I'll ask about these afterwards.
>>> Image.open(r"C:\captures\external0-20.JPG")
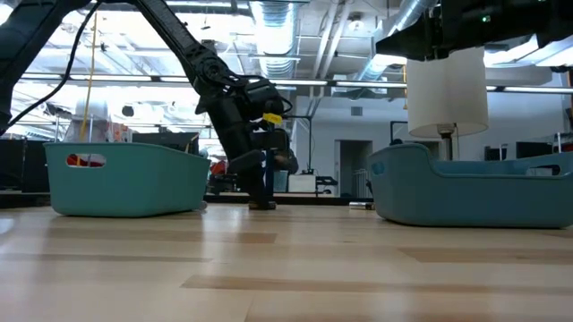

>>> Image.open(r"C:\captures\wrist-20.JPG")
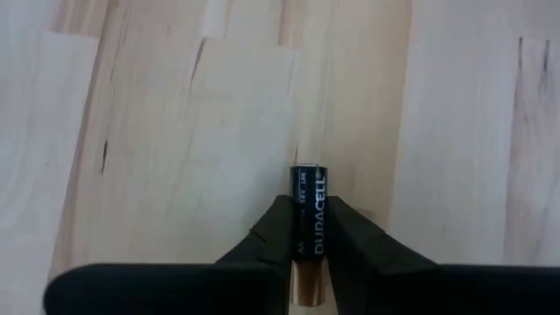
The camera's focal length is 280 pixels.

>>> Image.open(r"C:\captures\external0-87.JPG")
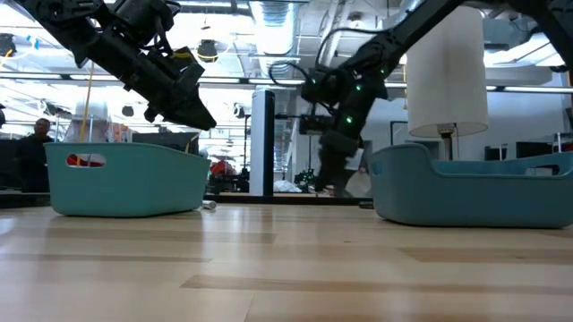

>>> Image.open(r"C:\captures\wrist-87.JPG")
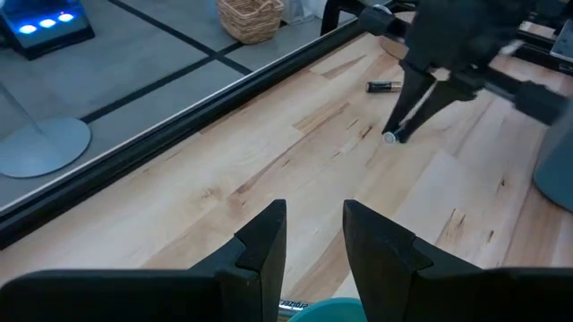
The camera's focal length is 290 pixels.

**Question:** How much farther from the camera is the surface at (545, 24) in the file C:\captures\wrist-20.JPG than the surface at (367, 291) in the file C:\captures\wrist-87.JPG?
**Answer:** 3.3 centimetres

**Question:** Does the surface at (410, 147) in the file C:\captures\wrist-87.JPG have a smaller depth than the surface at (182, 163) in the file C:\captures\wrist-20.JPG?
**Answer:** No

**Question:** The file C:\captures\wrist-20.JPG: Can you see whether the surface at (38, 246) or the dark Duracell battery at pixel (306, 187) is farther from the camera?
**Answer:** The surface at (38, 246)

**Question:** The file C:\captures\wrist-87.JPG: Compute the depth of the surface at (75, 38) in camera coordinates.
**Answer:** Approximately 245.3 centimetres

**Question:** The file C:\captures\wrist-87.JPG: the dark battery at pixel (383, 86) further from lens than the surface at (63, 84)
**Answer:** No

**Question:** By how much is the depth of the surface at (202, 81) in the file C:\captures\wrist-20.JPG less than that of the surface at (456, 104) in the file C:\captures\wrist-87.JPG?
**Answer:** 30.2 centimetres

